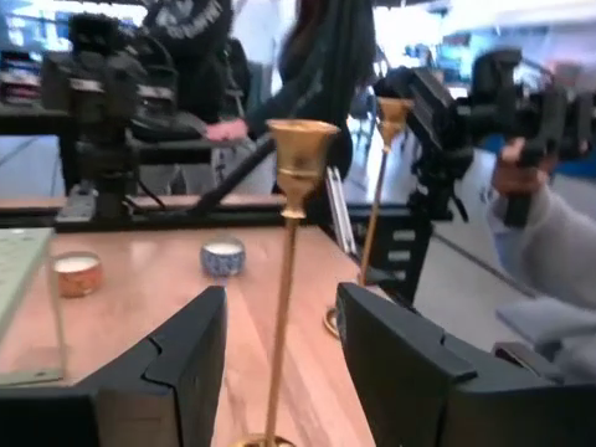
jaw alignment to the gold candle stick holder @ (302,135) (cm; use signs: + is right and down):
[+1.6, -3.3]
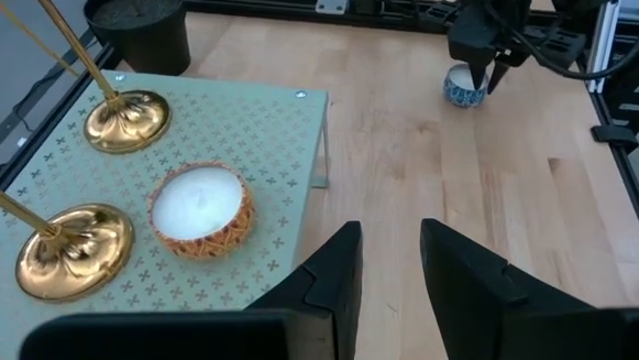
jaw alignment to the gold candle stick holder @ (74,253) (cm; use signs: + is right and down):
[-18.3, +6.7]
